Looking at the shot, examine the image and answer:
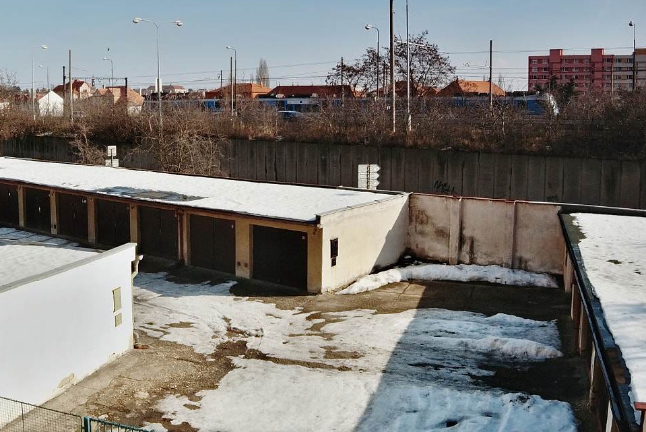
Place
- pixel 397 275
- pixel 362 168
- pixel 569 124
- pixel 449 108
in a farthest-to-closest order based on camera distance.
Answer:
pixel 449 108, pixel 569 124, pixel 362 168, pixel 397 275

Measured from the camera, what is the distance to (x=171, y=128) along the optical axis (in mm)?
40227

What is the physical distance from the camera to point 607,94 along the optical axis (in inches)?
1443

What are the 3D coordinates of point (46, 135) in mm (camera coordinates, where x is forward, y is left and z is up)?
(48660, 21728, 6337)

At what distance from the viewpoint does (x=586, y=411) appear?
11.6 m

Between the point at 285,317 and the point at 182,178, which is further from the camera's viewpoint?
the point at 182,178

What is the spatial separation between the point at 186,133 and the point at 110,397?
27.0 meters

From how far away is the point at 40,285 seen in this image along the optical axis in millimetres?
11328

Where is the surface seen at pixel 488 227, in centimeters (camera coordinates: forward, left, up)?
(2150, -525, -34)

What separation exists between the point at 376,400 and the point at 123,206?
1377 centimetres

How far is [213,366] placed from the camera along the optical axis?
43.7 ft

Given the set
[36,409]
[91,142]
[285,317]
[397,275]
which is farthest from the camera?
[91,142]

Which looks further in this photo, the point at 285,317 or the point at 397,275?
the point at 397,275

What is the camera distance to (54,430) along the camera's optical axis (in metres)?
10.1

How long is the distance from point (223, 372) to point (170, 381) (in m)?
1.09

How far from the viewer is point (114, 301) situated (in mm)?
13272

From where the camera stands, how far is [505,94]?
55.7 metres

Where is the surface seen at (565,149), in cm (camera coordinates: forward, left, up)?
(3074, -1099, 307)

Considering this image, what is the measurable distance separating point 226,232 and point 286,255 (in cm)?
229

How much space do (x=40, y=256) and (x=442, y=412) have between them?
8771 millimetres

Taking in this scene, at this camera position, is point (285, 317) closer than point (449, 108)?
Yes

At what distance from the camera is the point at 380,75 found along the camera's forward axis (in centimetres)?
4687

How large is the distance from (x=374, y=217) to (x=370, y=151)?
13.3 metres
